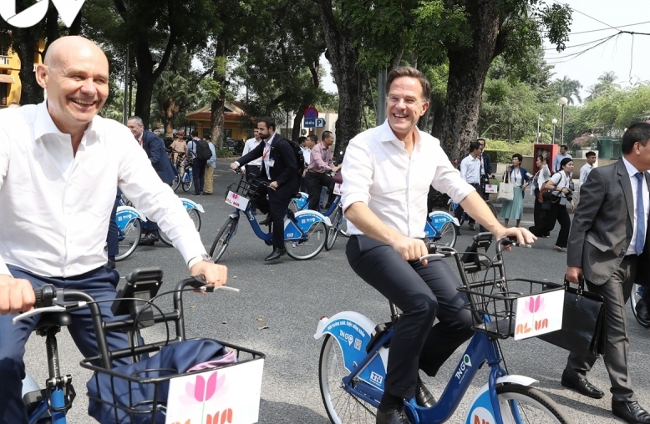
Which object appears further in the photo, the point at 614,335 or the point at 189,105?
the point at 189,105

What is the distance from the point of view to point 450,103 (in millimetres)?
16964

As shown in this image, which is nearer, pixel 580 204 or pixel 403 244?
pixel 403 244

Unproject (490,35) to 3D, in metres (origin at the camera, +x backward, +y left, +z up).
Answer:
(-16.16, -3.46, 3.71)

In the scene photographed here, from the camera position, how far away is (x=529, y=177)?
15.7 meters

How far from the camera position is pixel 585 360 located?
16.5ft

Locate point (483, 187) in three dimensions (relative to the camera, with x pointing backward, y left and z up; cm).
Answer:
(-1515, -312, 49)

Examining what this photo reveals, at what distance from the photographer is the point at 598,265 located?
4802 millimetres

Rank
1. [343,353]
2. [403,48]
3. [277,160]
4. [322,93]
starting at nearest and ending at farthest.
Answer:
[343,353], [277,160], [403,48], [322,93]

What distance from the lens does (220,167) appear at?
3738 cm

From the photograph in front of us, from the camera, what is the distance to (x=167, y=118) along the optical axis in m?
59.3

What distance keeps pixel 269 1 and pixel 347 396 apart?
36.5m

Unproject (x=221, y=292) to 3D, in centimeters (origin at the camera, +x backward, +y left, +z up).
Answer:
(-784, 105, -82)

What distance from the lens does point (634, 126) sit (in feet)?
16.4

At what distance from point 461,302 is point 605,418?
1813 millimetres

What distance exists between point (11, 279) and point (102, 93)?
2.57 ft

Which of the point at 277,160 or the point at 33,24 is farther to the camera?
the point at 33,24

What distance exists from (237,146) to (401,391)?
164ft

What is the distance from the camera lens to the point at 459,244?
12.6 meters

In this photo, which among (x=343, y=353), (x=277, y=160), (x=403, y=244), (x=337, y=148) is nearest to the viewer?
(x=403, y=244)

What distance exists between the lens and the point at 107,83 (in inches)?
104

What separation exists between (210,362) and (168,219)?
0.73m

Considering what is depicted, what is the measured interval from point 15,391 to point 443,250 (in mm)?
1702
